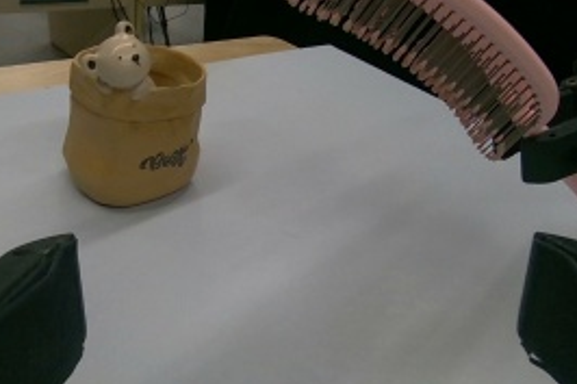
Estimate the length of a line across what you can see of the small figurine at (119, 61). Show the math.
Physical size ≈ 3.2 cm
Edge pixels: (104, 42), (146, 94)
Apparent size = √((146 - 104)² + (94 - 42)²) = 67 px
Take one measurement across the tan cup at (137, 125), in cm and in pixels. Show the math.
Physical size ≈ 7.3 cm
Edge pixels: (70, 120), (195, 131)
Apparent size = √((195 - 70)² + (131 - 120)²) = 125 px
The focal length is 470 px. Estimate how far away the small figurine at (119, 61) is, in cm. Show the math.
Depth = focal length × physical size / apparent size = 470 × 3.2 / 67 = 22.4 cm
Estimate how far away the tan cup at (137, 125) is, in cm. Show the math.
Depth = focal length × physical size / apparent size = 470 × 7.3 / 125 = 27.4 cm
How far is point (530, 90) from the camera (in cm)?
18.2
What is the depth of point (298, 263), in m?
0.28
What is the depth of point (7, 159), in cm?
30.9
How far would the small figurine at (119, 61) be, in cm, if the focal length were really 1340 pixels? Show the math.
Depth = focal length × physical size / apparent size = 1340 × 3.2 / 67 = 64.0 cm
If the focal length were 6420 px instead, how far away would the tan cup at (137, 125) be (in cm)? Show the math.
Depth = focal length × physical size / apparent size = 6420 × 7.3 / 125 = 374.9 cm
